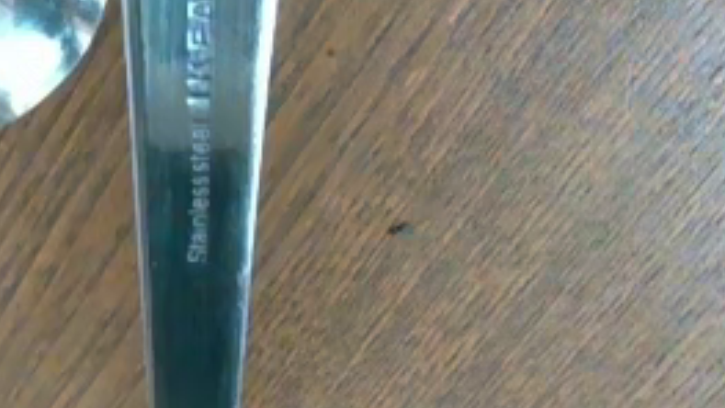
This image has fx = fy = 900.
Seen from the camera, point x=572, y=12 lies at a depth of 0.14 m.
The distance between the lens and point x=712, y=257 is 0.15 m.
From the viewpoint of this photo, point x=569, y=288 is 0.15 m away.
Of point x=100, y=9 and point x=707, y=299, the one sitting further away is point x=707, y=299.
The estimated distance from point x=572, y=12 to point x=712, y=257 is 0.04 m.
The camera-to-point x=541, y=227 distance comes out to 0.15 m.
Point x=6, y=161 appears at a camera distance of 0.14 m.
